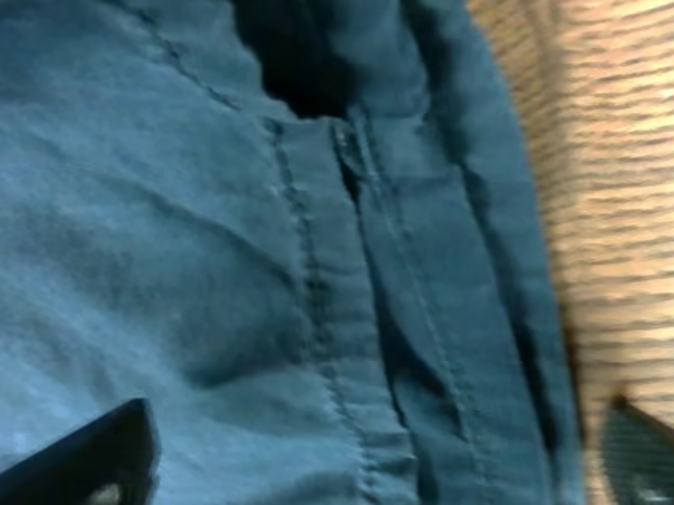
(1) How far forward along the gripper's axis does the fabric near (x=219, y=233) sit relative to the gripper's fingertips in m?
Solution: About 0.025 meters, forward only.
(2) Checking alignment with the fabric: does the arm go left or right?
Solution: Left, no doubt.
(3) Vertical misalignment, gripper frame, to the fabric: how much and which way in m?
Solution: About 0.029 meters up.
